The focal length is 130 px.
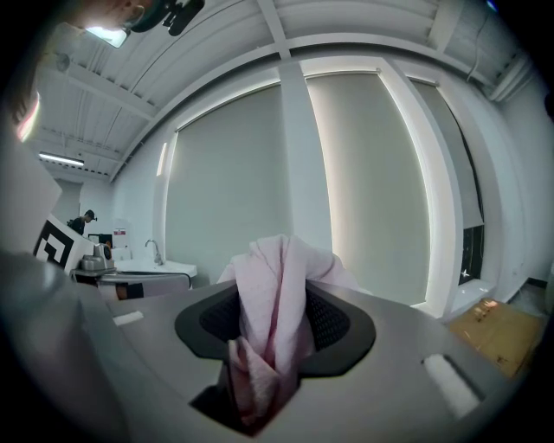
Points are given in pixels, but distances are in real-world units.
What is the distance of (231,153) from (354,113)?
1.043 m

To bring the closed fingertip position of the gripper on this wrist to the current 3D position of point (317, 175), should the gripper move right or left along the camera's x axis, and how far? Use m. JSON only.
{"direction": "right", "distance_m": 0.230}

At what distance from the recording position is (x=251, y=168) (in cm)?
96.5

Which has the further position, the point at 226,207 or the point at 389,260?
the point at 226,207

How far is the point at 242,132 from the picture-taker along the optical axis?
1.013 meters

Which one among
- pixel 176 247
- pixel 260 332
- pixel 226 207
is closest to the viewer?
pixel 260 332

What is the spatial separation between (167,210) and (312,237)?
1.569 m

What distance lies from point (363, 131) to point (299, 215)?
0.790 meters

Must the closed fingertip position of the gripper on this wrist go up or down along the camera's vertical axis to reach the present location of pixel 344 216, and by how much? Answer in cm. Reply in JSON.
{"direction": "up", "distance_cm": 5.6}

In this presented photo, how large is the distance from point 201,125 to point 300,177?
139.0cm

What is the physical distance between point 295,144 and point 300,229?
0.512 meters

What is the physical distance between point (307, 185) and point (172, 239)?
1.457 meters

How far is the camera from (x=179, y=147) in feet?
4.203

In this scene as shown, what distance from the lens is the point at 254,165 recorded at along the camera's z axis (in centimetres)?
95.8

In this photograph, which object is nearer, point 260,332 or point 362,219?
point 260,332

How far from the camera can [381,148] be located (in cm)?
69.9

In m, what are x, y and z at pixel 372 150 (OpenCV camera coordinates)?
(0.652, -0.451, 0.719)

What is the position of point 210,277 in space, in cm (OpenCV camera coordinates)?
(-58.0, 53.0, 102.2)

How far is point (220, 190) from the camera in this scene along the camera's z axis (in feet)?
3.400

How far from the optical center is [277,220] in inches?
34.87

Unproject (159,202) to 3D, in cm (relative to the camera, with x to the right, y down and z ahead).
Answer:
(-134.6, -16.4, 120.7)

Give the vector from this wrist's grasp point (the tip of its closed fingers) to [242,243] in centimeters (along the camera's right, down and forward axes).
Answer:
(-24.6, 14.4, 84.3)

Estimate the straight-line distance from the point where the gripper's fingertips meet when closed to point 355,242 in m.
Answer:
0.815

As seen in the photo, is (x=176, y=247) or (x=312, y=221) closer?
(x=312, y=221)

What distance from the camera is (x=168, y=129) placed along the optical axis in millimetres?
1229

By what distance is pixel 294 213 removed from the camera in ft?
2.354

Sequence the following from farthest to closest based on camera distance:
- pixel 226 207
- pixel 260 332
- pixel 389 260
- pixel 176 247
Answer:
pixel 176 247
pixel 226 207
pixel 389 260
pixel 260 332
